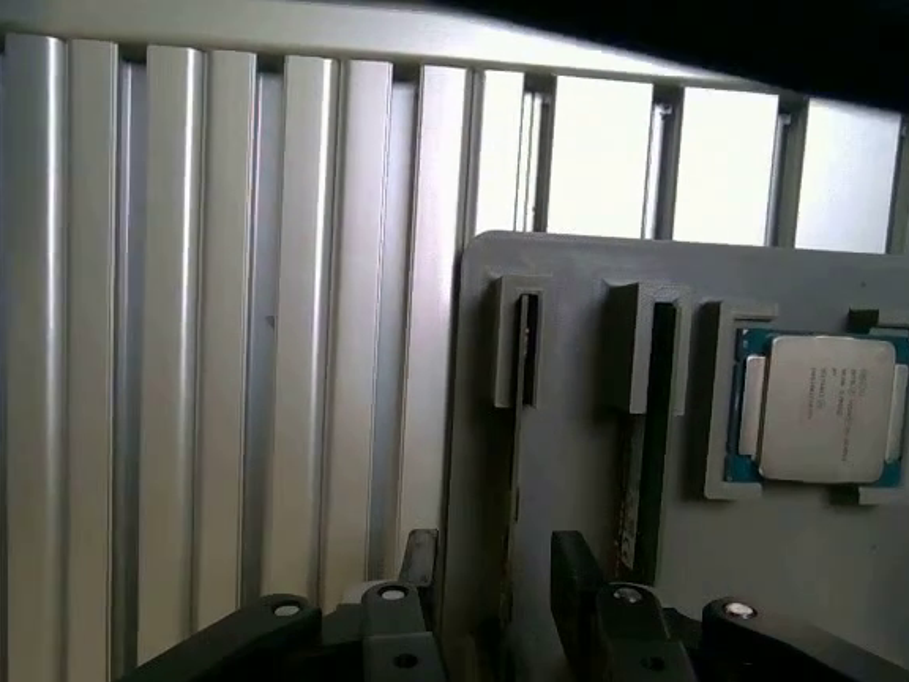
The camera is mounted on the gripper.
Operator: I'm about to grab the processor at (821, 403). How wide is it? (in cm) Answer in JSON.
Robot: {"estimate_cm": 5.1}
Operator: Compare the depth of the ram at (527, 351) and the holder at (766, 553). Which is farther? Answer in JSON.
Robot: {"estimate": "holder"}
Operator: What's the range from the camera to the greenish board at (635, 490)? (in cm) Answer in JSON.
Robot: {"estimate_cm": 18.0}
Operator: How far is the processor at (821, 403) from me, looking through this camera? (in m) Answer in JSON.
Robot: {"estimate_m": 0.177}
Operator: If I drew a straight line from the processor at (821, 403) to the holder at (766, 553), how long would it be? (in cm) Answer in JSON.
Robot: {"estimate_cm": 5.2}
